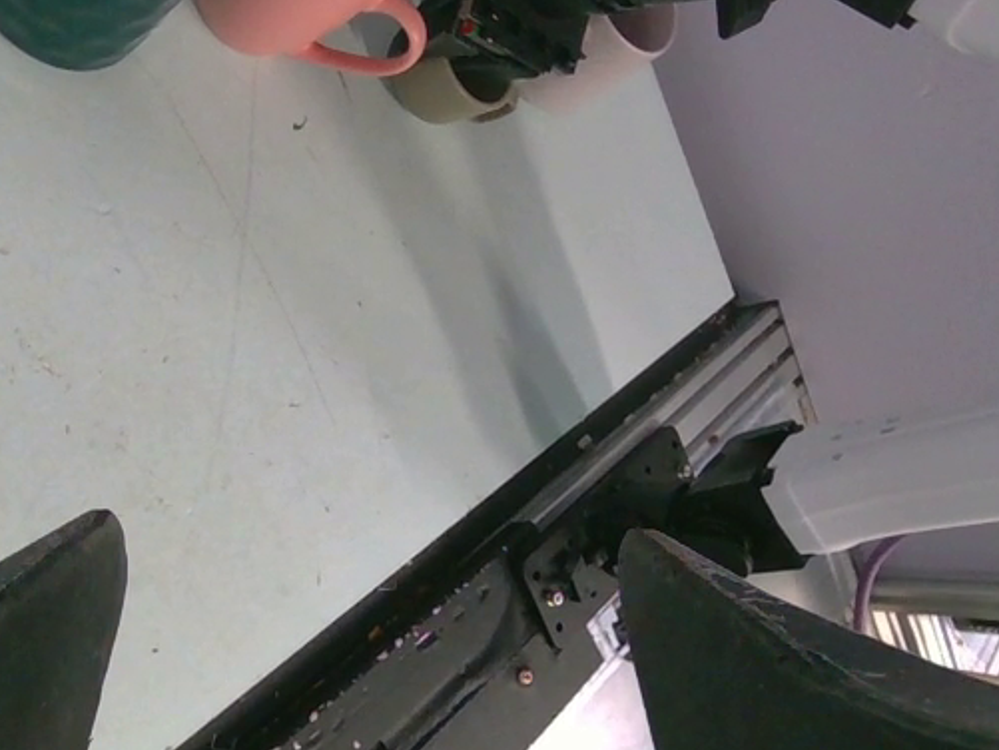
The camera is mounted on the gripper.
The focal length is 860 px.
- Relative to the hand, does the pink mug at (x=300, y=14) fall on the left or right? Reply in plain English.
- Hmm, left.
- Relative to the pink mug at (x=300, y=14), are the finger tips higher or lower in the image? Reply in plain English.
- In the image, the finger tips appear lower than the pink mug at (x=300, y=14).
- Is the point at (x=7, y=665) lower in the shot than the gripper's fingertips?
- Yes.
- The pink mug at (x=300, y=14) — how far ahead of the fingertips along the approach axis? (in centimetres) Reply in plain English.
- 34.5 centimeters or so.
